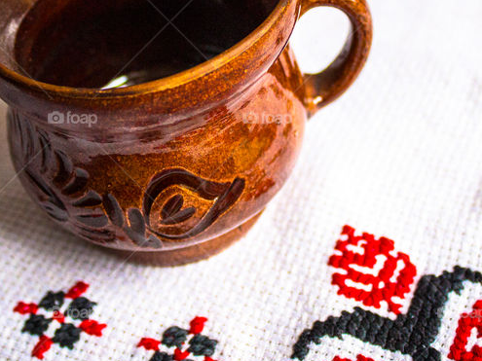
Measured point to point, the cup rim at (146, 85) and the cup base at (187, 252) are 7.7cm apart.
In the depth comparison of the cup rim at (146, 85) and the cup base at (187, 252), the closer one is the cup rim.
